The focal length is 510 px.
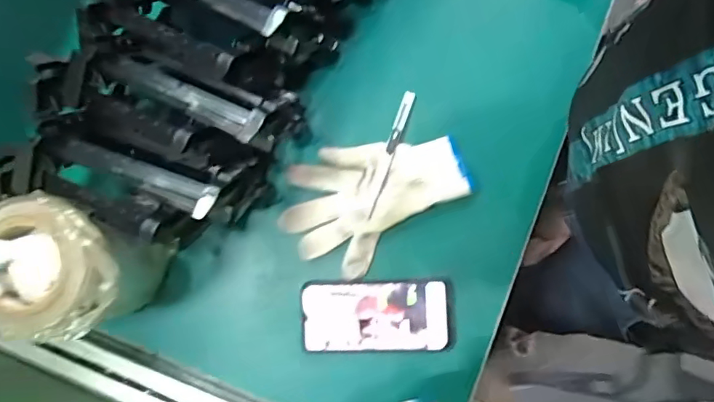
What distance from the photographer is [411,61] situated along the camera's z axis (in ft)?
2.016

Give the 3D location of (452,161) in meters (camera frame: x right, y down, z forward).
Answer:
(0.105, -0.043, 0.561)

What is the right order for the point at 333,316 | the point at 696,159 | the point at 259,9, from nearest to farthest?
1. the point at 696,159
2. the point at 259,9
3. the point at 333,316

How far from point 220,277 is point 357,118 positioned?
0.246 meters

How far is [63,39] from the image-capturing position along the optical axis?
106.0 centimetres

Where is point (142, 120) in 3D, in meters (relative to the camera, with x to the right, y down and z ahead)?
(-0.202, -0.076, 0.482)

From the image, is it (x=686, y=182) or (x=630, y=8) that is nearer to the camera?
(x=686, y=182)

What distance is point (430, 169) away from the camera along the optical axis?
56.2cm

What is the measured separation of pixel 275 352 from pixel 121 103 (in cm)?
31.3

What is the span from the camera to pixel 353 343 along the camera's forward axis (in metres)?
0.558

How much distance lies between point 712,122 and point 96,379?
0.590 meters

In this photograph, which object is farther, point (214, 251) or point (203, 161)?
point (214, 251)

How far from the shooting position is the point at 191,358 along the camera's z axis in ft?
1.940

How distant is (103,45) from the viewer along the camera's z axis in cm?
44.6

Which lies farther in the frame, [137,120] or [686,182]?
[137,120]

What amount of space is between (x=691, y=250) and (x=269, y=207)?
0.415 meters

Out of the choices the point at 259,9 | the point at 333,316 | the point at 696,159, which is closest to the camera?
the point at 696,159

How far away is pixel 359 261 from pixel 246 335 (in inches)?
6.33

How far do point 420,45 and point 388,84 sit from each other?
0.212 ft

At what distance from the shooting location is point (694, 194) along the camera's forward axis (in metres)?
0.278

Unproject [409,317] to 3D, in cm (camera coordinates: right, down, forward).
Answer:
(5.7, 12.6, 55.6)

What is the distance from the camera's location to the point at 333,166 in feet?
1.888

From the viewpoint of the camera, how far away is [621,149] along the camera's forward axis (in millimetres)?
335
